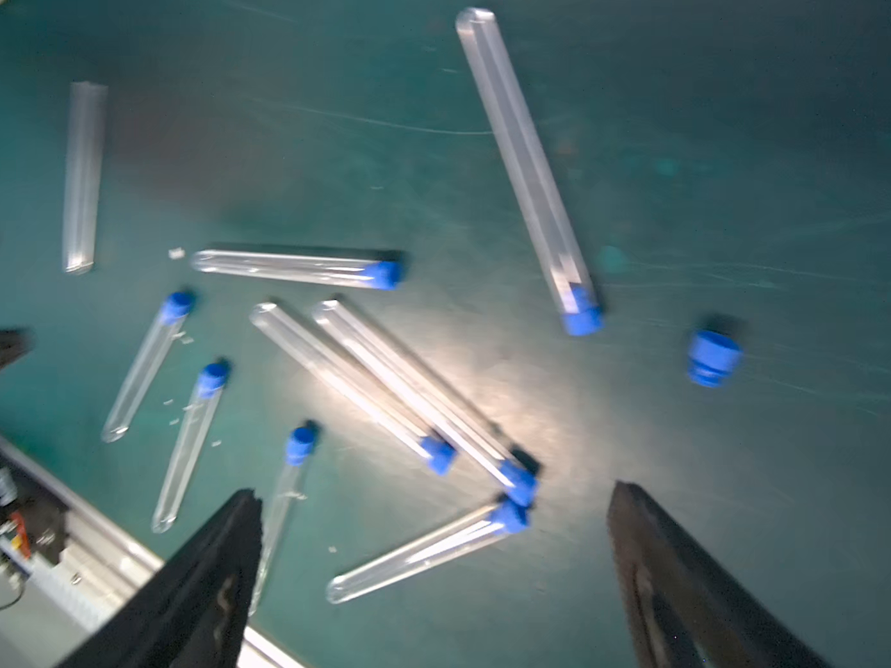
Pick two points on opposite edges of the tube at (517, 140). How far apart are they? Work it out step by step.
Physical size ≈ 16.4 cm
Edge pixels: (470, 8), (587, 334)
Size in the image = √((587 − 470)² + (334 − 8)²) = 346 px
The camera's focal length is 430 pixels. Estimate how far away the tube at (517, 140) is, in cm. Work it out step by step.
Distance = focal length × physical size / size in the image = 430 × 16.4 / 346 = 20.4 cm
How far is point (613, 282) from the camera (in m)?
0.212
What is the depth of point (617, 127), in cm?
20.3
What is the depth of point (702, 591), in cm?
6.9
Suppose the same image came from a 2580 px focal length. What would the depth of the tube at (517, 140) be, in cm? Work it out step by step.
Distance = focal length × physical size / size in the image = 2580 × 16.4 / 346 = 122.3 cm
